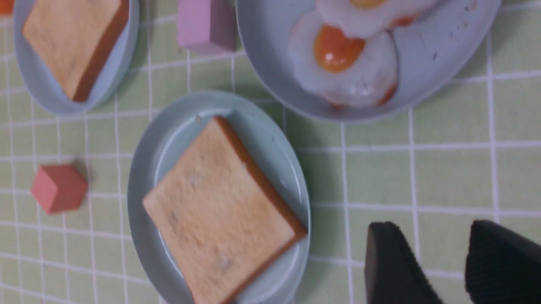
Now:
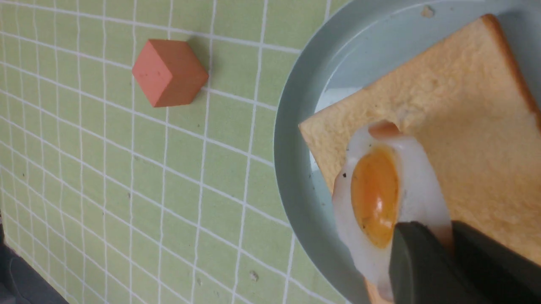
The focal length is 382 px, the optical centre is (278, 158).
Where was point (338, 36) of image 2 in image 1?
[157, 140]
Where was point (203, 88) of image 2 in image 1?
[86, 195]
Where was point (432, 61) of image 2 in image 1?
[196, 145]
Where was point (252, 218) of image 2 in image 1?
[131, 287]
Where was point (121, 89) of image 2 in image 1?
[28, 211]
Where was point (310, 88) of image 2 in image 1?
[148, 176]
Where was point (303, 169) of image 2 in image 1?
[154, 234]
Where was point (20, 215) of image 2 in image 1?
out of view
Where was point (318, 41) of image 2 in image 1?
[143, 145]
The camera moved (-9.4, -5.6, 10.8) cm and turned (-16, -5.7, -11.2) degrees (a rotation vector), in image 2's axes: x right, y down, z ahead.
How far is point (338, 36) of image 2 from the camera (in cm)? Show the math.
In image 1: (157, 140)
Lens distortion: small
Corrected for the turn = (157, 140) rotated by (16, 5.7, 11.2) degrees = (208, 10)
Parallax in x = 208 - 338 = -130 px
Pixels from centre = 208 - 278 = -70 px
Depth = (focal length × move right - pixels from centre × move ahead) / parallax = (382 × (-9.4) - (-70) × 10.8) / (-130) = (-3590.8 - (-756)) / (-130) = -2834.8 / (-130) = 21.8 cm
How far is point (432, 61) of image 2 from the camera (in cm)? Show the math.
In image 1: (196, 145)
Lens distortion: small
Corrected for the turn = (196, 145) rotated by (16, 5.7, 11.2) degrees = (247, 23)
Parallax in x = 247 - 432 = -185 px
Pixels from centre = 247 - 278 = -31 px
Depth = (focal length × move right - pixels from centre × move ahead) / parallax = (382 × (-9.4) - (-31) × 10.8) / (-185) = (-3590.8 - (-334.8)) / (-185) = -3256 / (-185) = 17.6 cm
